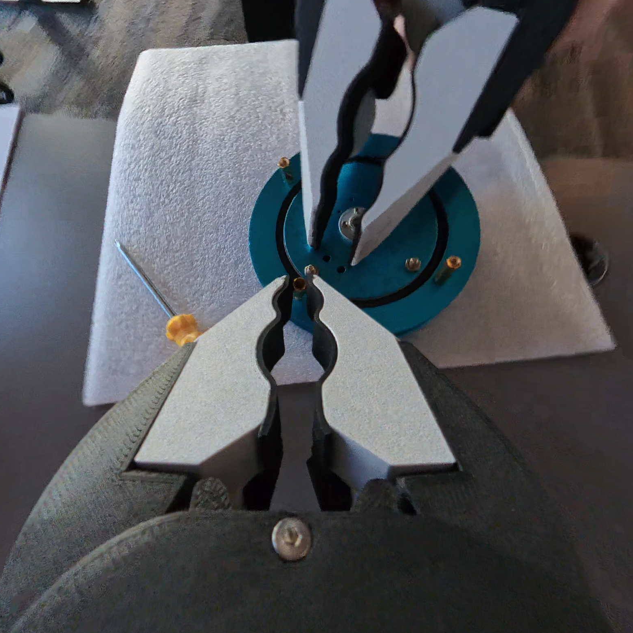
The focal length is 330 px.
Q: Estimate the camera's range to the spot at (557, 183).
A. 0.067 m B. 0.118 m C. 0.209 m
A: C
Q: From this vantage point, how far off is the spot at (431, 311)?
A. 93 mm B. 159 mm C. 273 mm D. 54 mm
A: B
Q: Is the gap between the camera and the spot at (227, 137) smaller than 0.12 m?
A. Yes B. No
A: B
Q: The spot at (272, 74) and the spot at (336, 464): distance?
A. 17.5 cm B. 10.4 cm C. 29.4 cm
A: C
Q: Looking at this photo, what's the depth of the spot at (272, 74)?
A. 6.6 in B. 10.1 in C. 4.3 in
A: B
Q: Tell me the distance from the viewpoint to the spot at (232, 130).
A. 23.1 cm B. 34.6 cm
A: A
